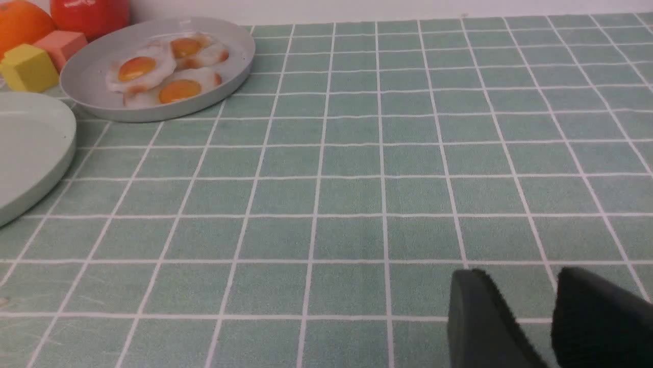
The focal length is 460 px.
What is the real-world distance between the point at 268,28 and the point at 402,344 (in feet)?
1.405

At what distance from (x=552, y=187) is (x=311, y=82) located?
0.242m

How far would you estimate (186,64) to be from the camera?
0.481 metres

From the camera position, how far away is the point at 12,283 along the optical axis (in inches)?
11.56

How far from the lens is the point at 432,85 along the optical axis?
440 mm

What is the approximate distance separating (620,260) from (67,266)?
13.69 inches

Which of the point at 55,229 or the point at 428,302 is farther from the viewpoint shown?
the point at 55,229

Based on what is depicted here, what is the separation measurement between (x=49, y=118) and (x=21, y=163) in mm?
59

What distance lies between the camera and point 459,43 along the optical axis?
1.641 ft

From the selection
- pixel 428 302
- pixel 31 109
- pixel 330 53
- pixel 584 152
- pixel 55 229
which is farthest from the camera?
pixel 330 53

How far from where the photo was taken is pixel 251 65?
45.9cm

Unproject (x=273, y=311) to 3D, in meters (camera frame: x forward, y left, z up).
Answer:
(0.269, 0.037, -0.069)

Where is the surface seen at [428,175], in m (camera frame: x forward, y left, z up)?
(0.348, -0.069, 0.013)

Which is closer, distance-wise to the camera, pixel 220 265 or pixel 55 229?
pixel 220 265

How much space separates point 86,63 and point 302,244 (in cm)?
33.6

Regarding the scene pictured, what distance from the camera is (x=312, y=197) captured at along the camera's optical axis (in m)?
0.338

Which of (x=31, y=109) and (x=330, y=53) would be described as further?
(x=330, y=53)

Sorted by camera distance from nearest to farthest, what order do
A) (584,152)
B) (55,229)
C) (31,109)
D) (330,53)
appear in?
(55,229) → (584,152) → (31,109) → (330,53)

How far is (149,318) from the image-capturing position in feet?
0.887

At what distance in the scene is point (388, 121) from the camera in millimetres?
402

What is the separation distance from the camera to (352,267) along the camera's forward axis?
289 mm

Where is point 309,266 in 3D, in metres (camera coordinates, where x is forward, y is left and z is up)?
(0.292, 0.017, -0.046)

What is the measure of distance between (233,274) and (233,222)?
4.6cm
